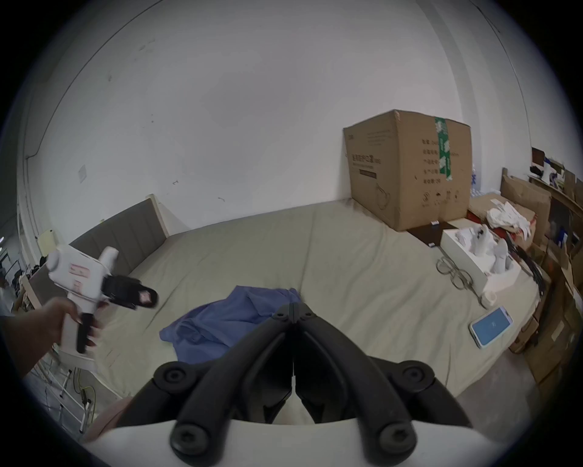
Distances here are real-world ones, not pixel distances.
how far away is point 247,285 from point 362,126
about 35.6 inches
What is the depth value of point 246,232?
about 36.7 inches
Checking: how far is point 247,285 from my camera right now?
about 20.5 inches
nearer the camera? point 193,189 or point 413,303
point 413,303
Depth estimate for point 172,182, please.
about 42.0 inches
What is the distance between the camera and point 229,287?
about 20.6 inches
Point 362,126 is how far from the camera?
about 28.9 inches
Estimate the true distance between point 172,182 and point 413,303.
about 59.6 inches
